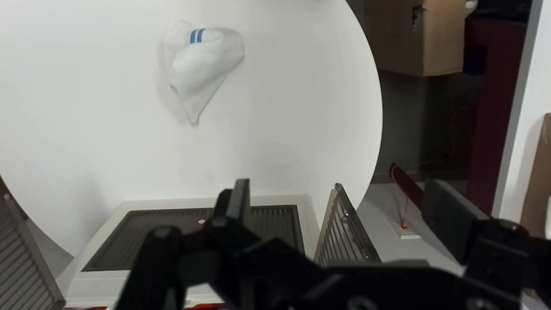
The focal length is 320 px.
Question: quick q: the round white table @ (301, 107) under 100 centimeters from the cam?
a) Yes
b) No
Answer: a

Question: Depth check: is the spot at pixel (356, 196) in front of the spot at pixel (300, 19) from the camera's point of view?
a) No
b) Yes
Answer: a

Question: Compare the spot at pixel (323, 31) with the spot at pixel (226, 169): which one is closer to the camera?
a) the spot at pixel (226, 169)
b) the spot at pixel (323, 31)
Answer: b

